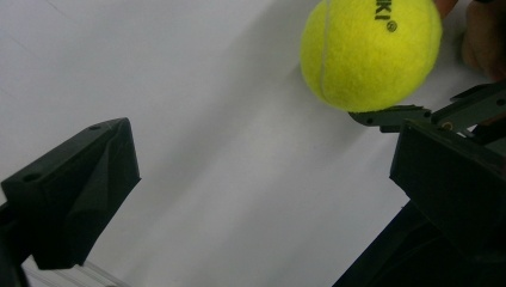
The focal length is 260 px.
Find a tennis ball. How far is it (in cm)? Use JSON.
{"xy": [371, 38], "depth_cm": 10.8}
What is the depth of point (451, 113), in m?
0.136
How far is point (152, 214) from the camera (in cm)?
18.9
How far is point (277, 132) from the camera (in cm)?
19.4
